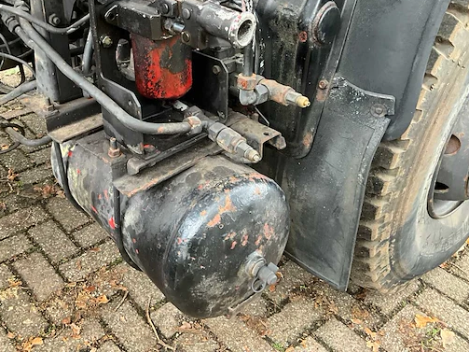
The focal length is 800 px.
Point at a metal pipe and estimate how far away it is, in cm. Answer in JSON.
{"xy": [95, 90], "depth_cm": 149.9}
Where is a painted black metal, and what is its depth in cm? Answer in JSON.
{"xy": [182, 219], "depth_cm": 144.3}
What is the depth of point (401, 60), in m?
1.48
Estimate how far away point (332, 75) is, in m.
1.55
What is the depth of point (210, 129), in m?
1.51
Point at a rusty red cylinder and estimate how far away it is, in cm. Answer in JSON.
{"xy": [161, 67], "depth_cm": 148.1}
